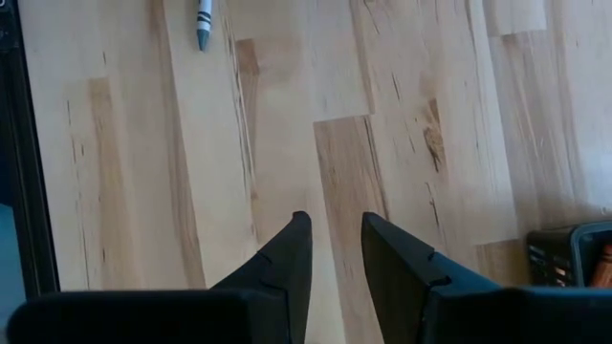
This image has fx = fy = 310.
To be level with the black frame rail located at (19, 143), the gripper must still advance 4.0 in.
The alignment correction needed for the black frame rail located at (19, 143) in the gripper frame is 8.1 in left and 0.1 in up.
